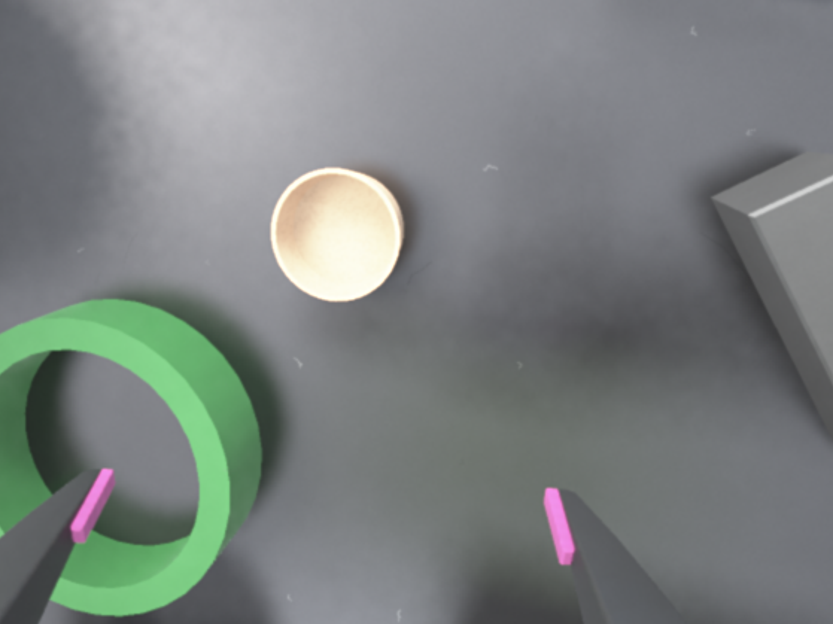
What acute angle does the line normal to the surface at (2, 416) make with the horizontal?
0 deg

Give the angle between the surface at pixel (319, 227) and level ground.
0 deg

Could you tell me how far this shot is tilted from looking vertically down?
17 deg

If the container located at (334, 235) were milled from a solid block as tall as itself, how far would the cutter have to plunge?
1 centimeter

